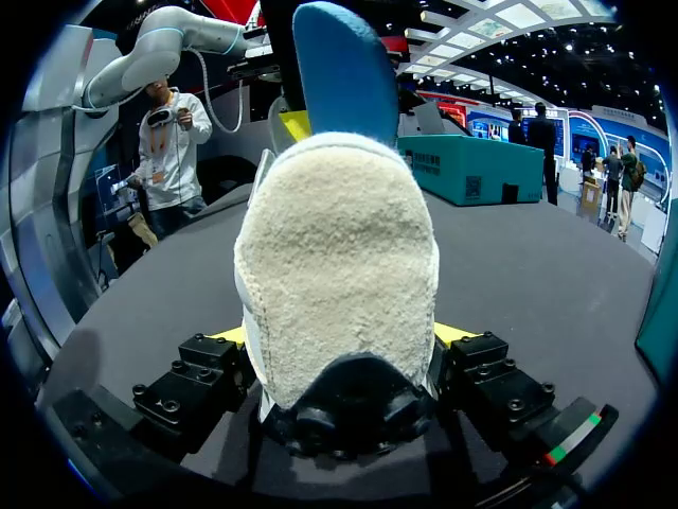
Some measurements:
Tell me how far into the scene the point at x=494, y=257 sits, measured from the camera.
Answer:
Estimated at 22.1 centimetres.
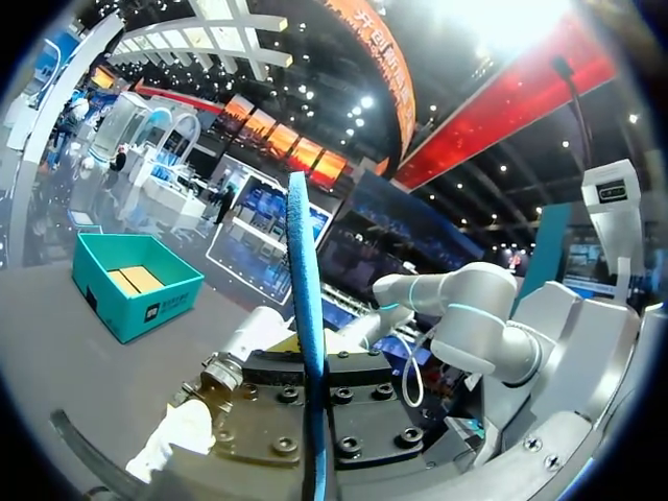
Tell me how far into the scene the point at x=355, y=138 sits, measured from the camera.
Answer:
Estimated at 572.2 centimetres.
